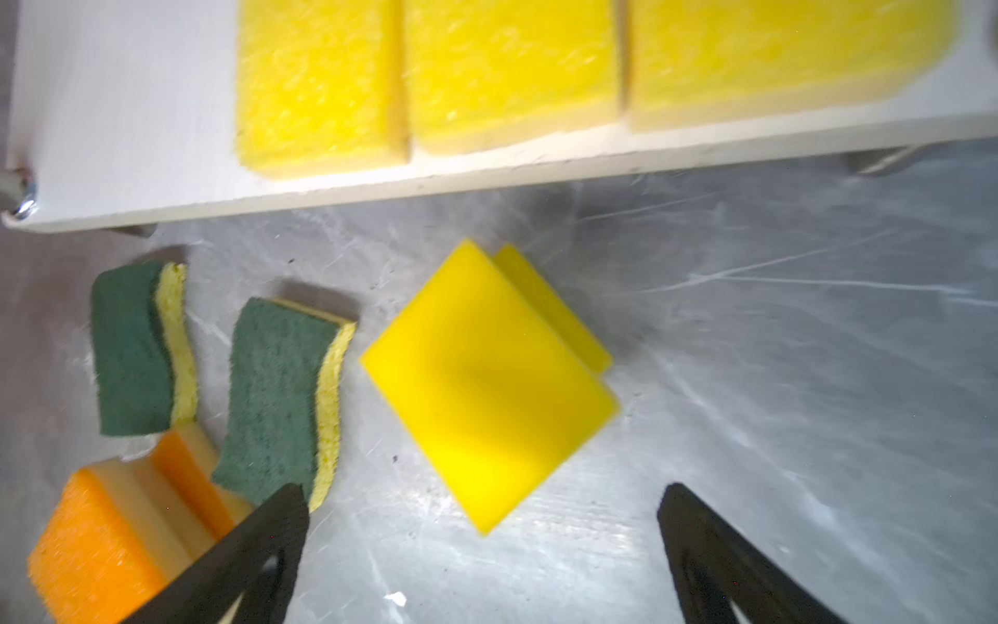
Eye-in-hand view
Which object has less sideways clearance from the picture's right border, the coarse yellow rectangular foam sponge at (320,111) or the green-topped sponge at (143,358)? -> the coarse yellow rectangular foam sponge
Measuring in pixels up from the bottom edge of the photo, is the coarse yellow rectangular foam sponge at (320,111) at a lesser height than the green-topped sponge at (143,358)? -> no
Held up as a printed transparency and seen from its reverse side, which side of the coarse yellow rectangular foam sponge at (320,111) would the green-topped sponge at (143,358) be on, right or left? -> right
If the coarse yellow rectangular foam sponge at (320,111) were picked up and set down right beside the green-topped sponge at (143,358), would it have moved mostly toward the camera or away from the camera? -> away from the camera
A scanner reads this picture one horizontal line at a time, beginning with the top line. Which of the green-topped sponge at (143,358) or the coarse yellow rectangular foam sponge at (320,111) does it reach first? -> the coarse yellow rectangular foam sponge
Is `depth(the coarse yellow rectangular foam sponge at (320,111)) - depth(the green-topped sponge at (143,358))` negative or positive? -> negative
